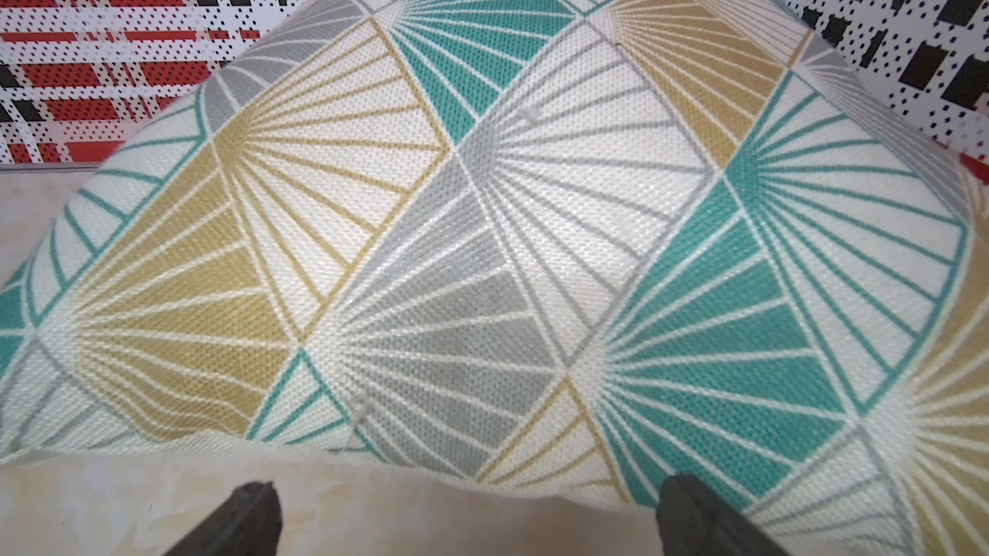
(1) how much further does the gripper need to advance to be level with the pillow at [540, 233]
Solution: ~5.6 cm
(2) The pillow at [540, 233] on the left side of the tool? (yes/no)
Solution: no
